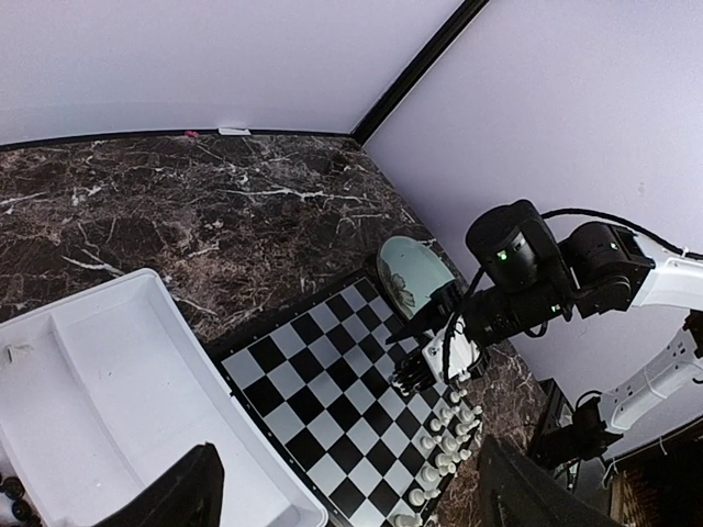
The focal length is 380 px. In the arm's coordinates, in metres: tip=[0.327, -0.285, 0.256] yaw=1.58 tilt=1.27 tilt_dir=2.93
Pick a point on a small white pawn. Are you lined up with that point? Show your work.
Small white pawn: pixel (455, 395)
Spot straight below the gripper: (177, 511)
Gap right in the image ~ 0.324 m
Gap up in the image ~ 0.180 m
Image right, in the arm's axes = (cos(yaw), sin(yaw)) = (cos(1.58), sin(1.58)) = (-0.009, 1.000)
Image up, in the arm's axes = (-sin(yaw), cos(yaw)) = (-1.000, -0.009)
Move = gap right * image right + gap up * image up = 0.324 * (-0.009, 1.000) + 0.180 * (-1.000, -0.009) = (-0.183, 0.322) m
Goal = tip + move = (0.327, -0.285) + (-0.183, 0.322) = (0.144, 0.037) m
Distance to move = sqrt((-0.183)**2 + 0.322**2) = 0.370 m
Lined up (within 0.02 m)? 0.370 >= 0.02, so no
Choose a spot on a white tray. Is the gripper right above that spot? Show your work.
White tray: pixel (111, 387)
Spot straight below the gripper: (177, 511)
Gap right in the image ~ -0.076 m
Gap up in the image ~ 0.087 m
Image right, in the arm's axes = (cos(yaw), sin(yaw)) = (cos(1.58), sin(1.58)) = (-0.009, 1.000)
Image up, in the arm's axes = (-sin(yaw), cos(yaw)) = (-1.000, -0.009)
Move = gap right * image right + gap up * image up = -0.076 * (-0.009, 1.000) + 0.087 * (-1.000, -0.009) = (-0.086, -0.077) m
Goal = tip + move = (0.327, -0.285) + (-0.086, -0.077) = (0.241, -0.362) m
Distance to move = sqrt((-0.086)**2 + (-0.077)**2) = 0.115 m
Lined up (within 0.02 m)? 0.115 >= 0.02, so no
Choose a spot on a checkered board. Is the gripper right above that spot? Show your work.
Checkered board: pixel (309, 378)
Spot straight below the gripper: (177, 511)
Gap right in the image ~ 0.105 m
Gap up in the image ~ 0.154 m
Image right, in the arm's axes = (cos(yaw), sin(yaw)) = (cos(1.58), sin(1.58)) = (-0.009, 1.000)
Image up, in the arm's axes = (-sin(yaw), cos(yaw)) = (-1.000, -0.009)
Move = gap right * image right + gap up * image up = 0.105 * (-0.009, 1.000) + 0.154 * (-1.000, -0.009) = (-0.155, 0.104) m
Goal = tip + move = (0.327, -0.285) + (-0.155, 0.104) = (0.172, -0.181) m
Distance to move = sqrt((-0.155)**2 + 0.104**2) = 0.187 m
Lined up (within 0.02 m)? 0.187 >= 0.02, so no
